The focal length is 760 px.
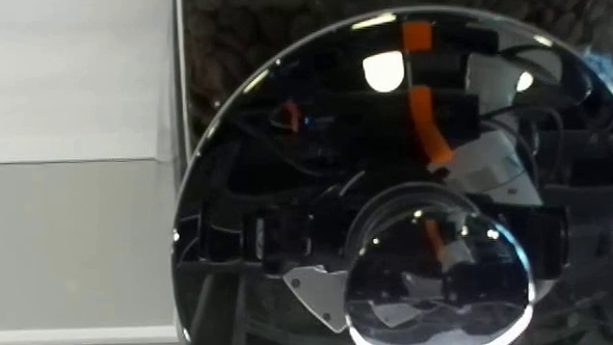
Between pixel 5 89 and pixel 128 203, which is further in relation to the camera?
pixel 128 203

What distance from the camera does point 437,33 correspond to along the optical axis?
18.1 cm

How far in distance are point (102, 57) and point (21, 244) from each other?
0.12m

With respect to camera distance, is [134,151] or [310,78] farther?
[134,151]

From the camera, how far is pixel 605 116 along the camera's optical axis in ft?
0.60

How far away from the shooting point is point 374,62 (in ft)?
0.60

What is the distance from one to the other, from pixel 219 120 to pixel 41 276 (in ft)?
0.80

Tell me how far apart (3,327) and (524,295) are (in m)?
0.29

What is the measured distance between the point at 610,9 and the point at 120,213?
0.905ft

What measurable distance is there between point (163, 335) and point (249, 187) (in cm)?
21.7

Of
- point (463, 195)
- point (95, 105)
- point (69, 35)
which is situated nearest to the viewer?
point (463, 195)

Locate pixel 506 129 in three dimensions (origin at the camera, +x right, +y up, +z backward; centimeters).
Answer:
(4.7, 1.0, -18.1)

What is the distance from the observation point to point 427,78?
181 mm

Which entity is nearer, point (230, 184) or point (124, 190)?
point (230, 184)

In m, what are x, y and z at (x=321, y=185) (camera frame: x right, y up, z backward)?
(0.004, -0.003, -0.183)

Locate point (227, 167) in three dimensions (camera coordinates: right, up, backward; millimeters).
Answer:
(-19, 1, -186)

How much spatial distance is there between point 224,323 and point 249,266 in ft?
0.17

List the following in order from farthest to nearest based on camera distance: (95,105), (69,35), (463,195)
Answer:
(95,105), (69,35), (463,195)

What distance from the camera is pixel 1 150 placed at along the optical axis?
16.26 inches

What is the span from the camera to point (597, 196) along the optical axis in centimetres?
18.4

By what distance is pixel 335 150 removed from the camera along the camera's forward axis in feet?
0.60

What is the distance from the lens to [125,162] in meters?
0.42

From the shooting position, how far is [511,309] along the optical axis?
0.18 metres
